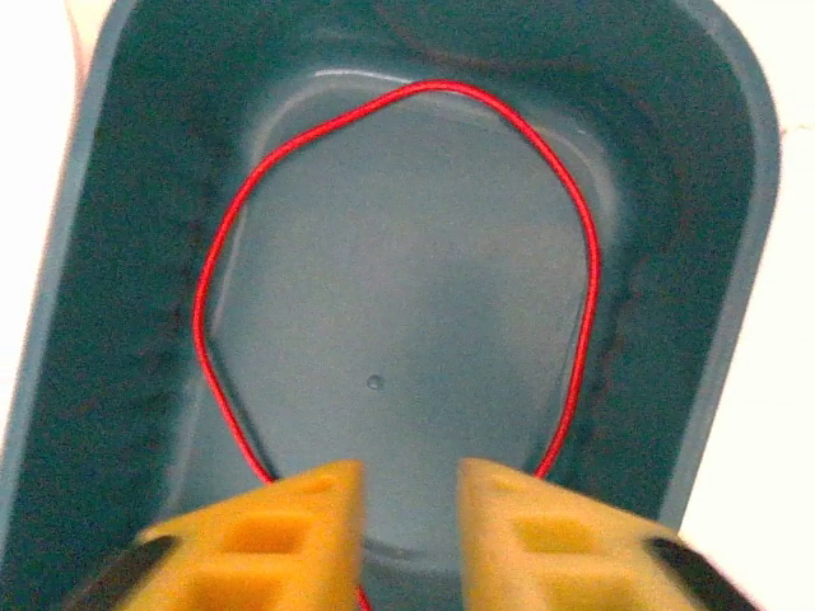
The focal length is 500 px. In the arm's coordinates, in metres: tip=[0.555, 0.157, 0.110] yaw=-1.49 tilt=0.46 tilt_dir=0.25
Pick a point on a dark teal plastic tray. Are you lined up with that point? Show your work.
Dark teal plastic tray: pixel (405, 253)
Going straight down, the gripper lands at: (431, 397)
Gap right in the picture ~ -0.009 m
Gap up in the picture ~ 0.051 m
Picture right, in the arm's axes = (cos(yaw), sin(yaw)) = (cos(-1.49), sin(-1.49)) = (0.081, -0.997)
Picture up, in the arm's axes = (-sin(yaw), cos(yaw)) = (0.997, 0.081)
Move = gap right * picture right + gap up * picture up = -0.009 * (0.081, -0.997) + 0.051 * (0.997, 0.081) = (0.050, 0.013) m
New position = tip + move = (0.555, 0.157) + (0.050, 0.013) = (0.605, 0.170) m
Length of the move = sqrt(0.050**2 + 0.013**2) = 0.052 m
Lined up (within 0.02 m)? 0.052 >= 0.02, so no
